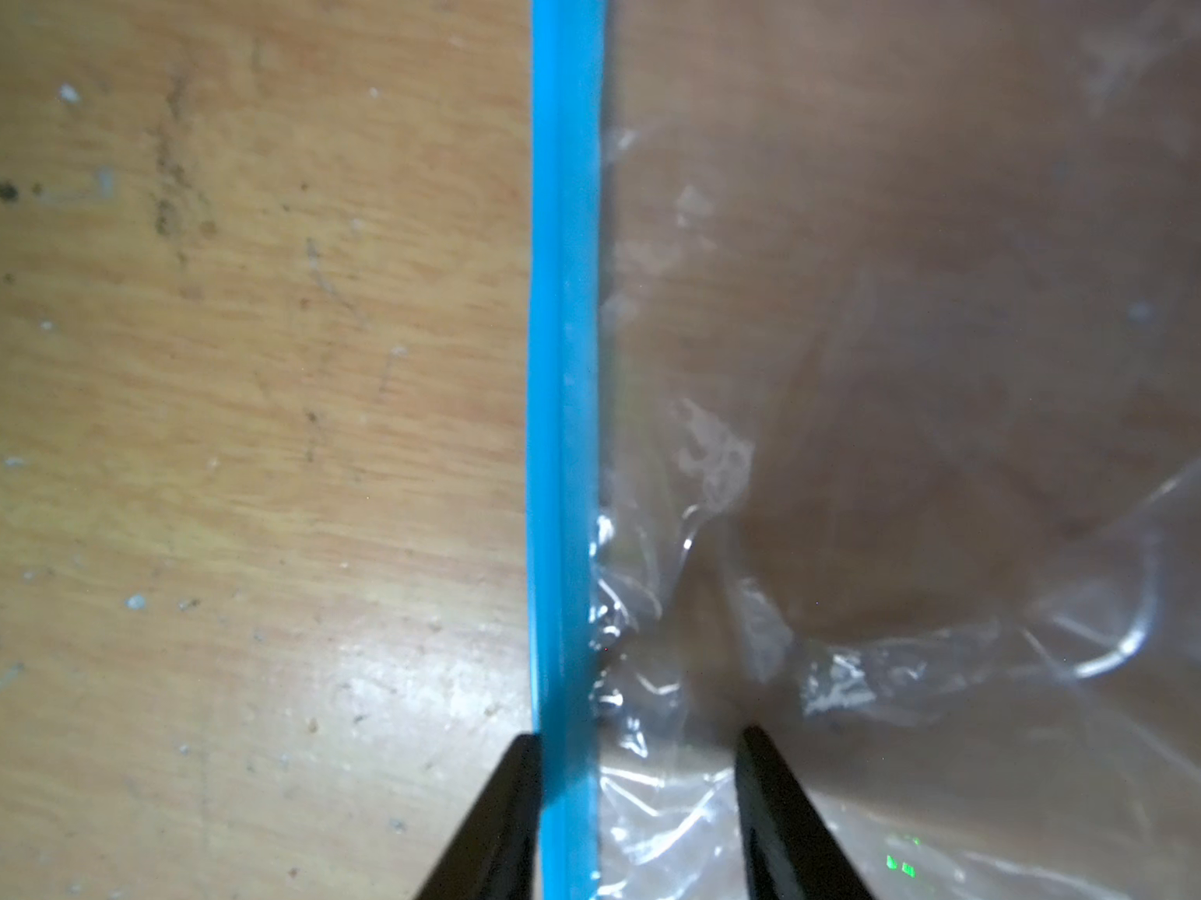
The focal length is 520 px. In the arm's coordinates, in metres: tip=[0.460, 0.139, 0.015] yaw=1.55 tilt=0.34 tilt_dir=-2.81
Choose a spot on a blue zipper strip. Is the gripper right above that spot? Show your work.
Blue zipper strip: at (561, 656)
Going straight down, the gripper lands at: (629, 753)
Gap right in the picture ≈ -0.012 m
Gap up in the picture ≈ 0.018 m
Picture right, in the arm's axes = (cos(yaw), sin(yaw)) = (cos(1.55), sin(1.55)) = (0.021, 1.000)
Picture up, in the arm's axes = (-sin(yaw), cos(yaw)) = (-1.000, 0.021)
Move = gap right * picture right + gap up * picture up = -0.012 * (0.021, 1.000) + 0.018 * (-1.000, 0.021) = (-0.018, -0.012) m
Goal = tip + move = (0.460, 0.139) + (-0.018, -0.012) = (0.442, 0.127) m
Length of the move = sqrt((-0.018)^2 + (-0.012)^2) = 0.022 m
Lined up (within 0.02 m)? 0.022 >= 0.02, so no
